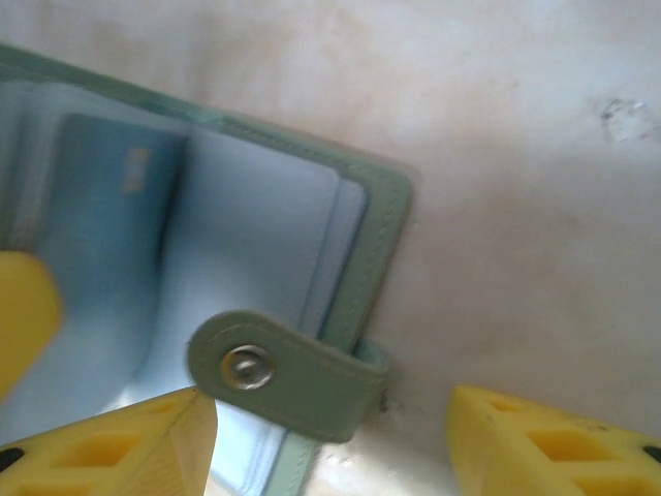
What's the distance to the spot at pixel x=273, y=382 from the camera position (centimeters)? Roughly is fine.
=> 8 cm.
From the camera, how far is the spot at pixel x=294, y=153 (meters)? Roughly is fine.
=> 0.10 m.
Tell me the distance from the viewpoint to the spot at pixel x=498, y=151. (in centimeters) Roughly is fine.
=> 8 cm.
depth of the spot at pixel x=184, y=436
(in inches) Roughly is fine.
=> 3 in.
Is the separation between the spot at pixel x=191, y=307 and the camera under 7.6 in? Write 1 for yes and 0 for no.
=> 1
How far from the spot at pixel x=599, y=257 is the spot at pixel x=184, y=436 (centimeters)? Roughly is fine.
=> 9 cm.
